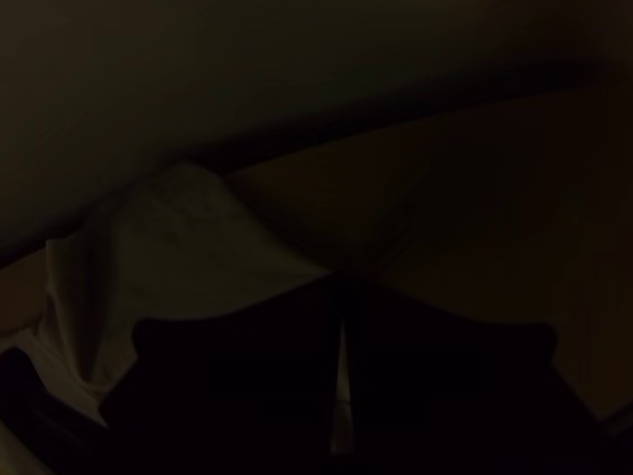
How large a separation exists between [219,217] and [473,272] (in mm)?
108

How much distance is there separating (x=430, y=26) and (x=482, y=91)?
72 millimetres

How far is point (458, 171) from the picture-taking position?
122 mm

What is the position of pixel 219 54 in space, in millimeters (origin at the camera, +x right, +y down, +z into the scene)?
(-43, -76, 106)

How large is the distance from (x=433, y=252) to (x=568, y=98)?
135 mm

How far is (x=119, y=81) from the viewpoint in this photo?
0.10 meters

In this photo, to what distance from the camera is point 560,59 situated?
133 millimetres

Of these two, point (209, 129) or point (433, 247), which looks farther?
point (209, 129)

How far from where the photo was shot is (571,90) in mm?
120

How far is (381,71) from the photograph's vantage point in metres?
0.14

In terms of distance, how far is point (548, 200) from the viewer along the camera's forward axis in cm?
11.1

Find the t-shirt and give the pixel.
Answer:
(178, 254)

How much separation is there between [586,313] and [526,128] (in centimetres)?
9.9

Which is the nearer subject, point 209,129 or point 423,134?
point 423,134

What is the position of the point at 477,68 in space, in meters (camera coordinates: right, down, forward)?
(0.096, -0.100, 0.142)

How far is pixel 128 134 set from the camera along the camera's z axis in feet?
0.44

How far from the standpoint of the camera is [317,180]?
0.13m
